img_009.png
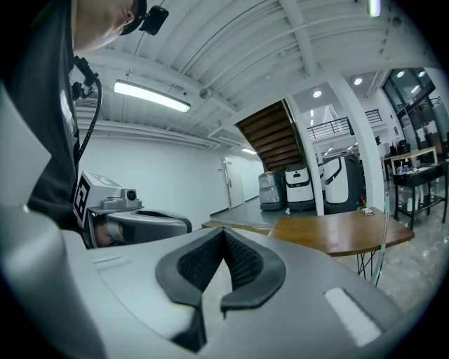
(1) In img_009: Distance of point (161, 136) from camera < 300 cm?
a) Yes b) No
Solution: a
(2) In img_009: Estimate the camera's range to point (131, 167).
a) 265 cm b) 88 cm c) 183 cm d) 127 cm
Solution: c
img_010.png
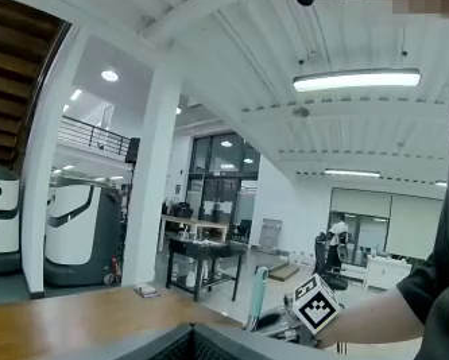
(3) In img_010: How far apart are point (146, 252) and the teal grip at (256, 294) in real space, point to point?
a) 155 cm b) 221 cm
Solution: a
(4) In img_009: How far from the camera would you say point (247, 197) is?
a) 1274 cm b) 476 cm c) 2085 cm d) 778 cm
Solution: b
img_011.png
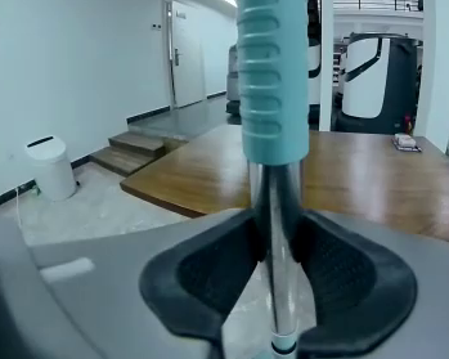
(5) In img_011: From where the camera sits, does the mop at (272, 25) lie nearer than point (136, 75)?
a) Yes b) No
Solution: a
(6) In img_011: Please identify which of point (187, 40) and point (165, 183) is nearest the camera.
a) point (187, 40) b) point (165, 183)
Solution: b
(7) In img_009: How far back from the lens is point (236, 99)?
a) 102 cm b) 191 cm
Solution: b
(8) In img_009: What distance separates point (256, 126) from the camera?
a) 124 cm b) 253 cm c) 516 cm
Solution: b
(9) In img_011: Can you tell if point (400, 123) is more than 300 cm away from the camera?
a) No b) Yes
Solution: a
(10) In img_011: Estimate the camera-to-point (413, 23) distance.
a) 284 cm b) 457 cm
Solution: a
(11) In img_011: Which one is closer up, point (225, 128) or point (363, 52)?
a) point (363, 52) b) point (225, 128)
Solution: b
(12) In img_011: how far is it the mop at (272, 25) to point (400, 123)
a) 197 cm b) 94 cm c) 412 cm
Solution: a
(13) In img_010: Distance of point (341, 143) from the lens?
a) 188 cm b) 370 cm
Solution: b
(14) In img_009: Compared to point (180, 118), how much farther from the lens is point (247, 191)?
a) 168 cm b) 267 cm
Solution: b
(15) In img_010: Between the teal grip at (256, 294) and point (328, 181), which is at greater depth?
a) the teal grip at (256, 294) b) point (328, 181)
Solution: b
